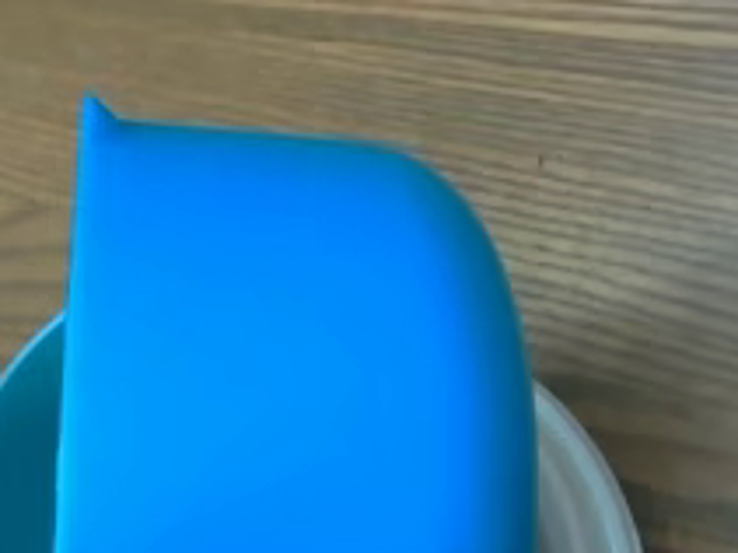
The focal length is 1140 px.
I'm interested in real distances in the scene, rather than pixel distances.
distance from the point at x=568, y=162 to the point at x=501, y=82: 3.5 cm
viewer distance to the point at x=155, y=43: 43.4 cm
point-to-point distance the point at x=697, y=75–the point at x=694, y=110: 1.0 cm
camera range to the point at x=694, y=110: 33.6 cm
the point at x=568, y=162 distance from viewpoint: 34.8 cm
the point at x=697, y=75 distance to camera: 33.7 cm
